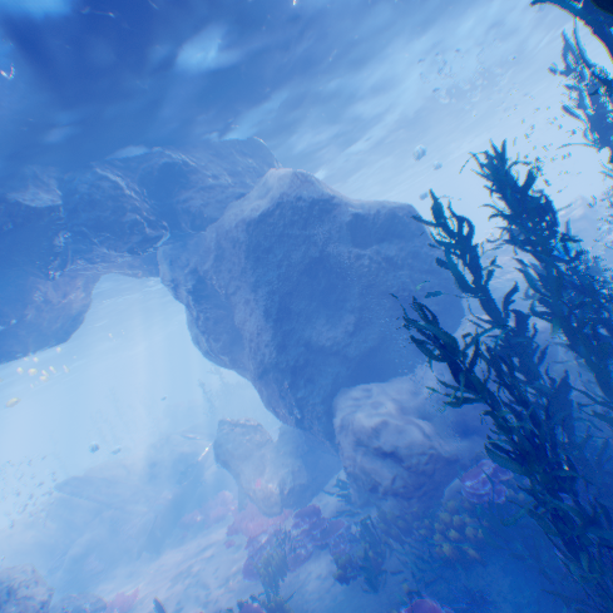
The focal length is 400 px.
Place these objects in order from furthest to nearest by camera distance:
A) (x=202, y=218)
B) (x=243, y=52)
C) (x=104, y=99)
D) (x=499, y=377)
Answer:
(x=202, y=218), (x=243, y=52), (x=104, y=99), (x=499, y=377)

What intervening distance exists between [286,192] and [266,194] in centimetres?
112

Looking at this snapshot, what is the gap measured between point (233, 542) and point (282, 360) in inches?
291

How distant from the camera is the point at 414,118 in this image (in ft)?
81.3

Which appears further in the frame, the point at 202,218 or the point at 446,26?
the point at 446,26

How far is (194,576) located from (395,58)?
20177mm

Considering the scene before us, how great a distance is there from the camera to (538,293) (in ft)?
20.9

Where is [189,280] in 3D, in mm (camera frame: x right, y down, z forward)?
(-3916, -905, 13204)

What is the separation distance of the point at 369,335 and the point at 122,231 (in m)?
7.99

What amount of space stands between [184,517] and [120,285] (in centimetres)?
1400

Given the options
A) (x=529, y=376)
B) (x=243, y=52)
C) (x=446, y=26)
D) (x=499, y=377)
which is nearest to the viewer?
(x=499, y=377)

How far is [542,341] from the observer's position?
36.1ft

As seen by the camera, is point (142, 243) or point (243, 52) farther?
point (142, 243)

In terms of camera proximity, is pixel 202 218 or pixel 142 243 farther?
pixel 202 218

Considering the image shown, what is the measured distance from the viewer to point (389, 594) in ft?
29.1

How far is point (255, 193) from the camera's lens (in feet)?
41.0

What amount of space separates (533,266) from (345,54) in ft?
31.2

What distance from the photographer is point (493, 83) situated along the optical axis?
26946 millimetres

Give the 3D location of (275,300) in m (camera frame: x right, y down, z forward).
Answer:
(-0.99, -0.22, 12.28)

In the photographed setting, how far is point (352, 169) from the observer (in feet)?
94.8

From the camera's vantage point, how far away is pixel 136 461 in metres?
27.8

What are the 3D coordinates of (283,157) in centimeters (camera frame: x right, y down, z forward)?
(-113, -727, 1910)

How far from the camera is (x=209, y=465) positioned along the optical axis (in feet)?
77.7
